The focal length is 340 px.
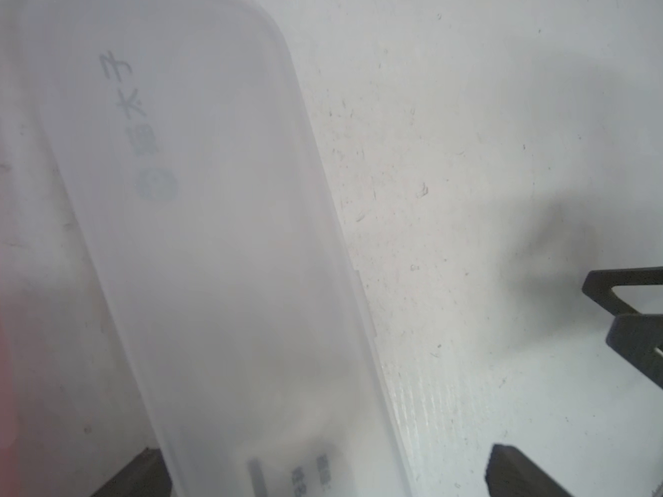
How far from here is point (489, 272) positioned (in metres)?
0.19

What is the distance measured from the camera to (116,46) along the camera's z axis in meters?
0.10

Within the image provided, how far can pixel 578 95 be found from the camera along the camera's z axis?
0.27m

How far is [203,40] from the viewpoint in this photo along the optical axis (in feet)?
0.38

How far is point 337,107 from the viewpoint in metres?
0.14

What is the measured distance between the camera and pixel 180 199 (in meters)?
0.11

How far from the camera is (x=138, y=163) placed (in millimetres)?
101

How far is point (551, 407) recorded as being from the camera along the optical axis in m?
0.21

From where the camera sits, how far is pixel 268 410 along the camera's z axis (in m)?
0.11

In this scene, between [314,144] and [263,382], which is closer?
[263,382]

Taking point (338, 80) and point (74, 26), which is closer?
point (74, 26)

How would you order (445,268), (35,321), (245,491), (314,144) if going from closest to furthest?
1. (35,321)
2. (245,491)
3. (314,144)
4. (445,268)

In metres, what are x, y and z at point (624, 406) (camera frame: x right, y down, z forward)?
(0.217, 0.110, 0.259)

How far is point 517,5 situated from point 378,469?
0.882ft

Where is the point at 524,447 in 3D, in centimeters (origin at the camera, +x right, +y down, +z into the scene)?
(10.7, 10.5, 19.1)

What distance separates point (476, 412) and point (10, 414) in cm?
18.5

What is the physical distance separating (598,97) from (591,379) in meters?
0.20

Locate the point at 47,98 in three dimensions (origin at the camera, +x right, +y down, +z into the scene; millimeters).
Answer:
(-80, -39, 91)

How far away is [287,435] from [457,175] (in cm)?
14.5

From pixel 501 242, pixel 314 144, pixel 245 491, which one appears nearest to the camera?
pixel 245 491

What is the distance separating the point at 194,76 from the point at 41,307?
0.08m

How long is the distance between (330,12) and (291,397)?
150mm
